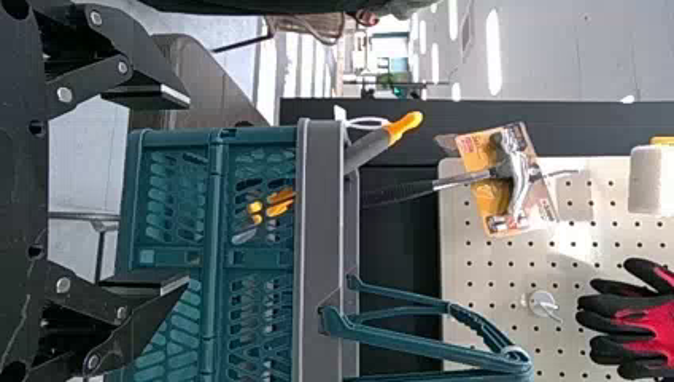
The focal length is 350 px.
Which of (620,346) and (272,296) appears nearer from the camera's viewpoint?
(272,296)

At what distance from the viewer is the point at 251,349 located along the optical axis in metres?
0.26

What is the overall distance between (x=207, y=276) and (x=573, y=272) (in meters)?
0.49

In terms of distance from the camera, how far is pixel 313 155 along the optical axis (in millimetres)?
244

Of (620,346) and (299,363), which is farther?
(620,346)

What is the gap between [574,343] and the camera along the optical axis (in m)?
0.47

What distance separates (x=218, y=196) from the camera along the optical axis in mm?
273

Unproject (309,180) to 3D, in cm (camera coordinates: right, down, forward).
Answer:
(-2.0, -0.6, 24.4)

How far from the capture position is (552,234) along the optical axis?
1.614 feet

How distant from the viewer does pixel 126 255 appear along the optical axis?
28.2 centimetres

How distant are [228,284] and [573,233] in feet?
1.57

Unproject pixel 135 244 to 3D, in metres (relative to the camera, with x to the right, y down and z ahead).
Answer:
(-0.167, 0.045, 0.283)

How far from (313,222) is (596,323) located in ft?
1.18

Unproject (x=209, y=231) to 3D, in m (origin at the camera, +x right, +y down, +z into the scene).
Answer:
(-0.101, 0.033, 0.271)

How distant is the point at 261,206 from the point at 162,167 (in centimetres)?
9.4

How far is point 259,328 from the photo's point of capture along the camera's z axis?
26.6 centimetres

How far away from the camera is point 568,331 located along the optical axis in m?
0.47

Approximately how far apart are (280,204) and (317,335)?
10.4cm

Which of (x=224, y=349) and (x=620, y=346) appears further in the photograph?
(x=620, y=346)

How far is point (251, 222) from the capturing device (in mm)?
277

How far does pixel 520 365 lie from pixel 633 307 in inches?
8.91
